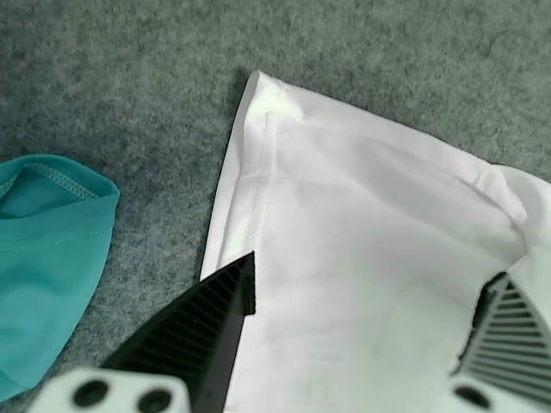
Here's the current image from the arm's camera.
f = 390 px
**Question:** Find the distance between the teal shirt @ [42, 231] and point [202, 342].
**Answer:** 133mm

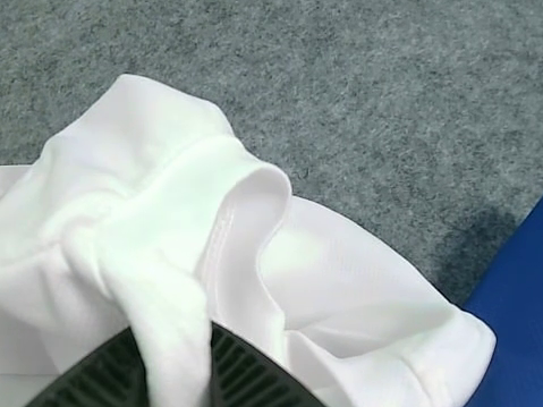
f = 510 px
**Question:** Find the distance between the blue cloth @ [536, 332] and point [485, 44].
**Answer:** 139mm

